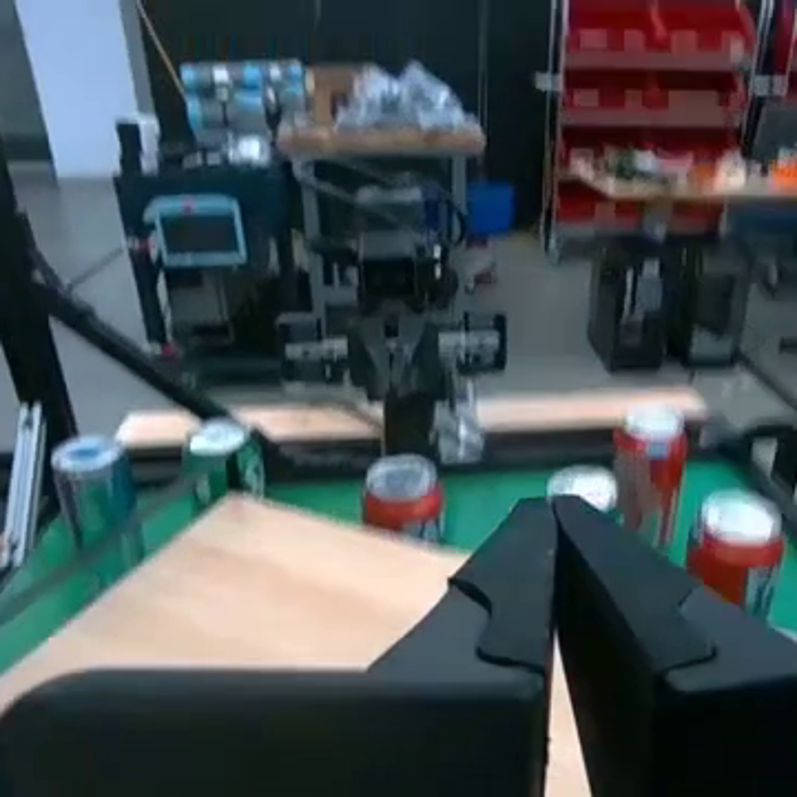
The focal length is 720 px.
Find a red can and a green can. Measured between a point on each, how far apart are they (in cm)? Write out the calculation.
Red can: pixel (654, 446), depth ≈ 61.5 cm
Green can: pixel (220, 450), depth ≈ 58.5 cm
Gap in the image plane ≈ 36.3 cm
Depth gap = 61.5 - 58.5 = 3.0 cm
Total distance = √(gap in the image plane² + depth gap²) = √(36.3² + 3.0²) = 36.4 cm
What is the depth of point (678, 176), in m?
3.124
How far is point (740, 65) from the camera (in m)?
4.177
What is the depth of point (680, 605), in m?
0.069
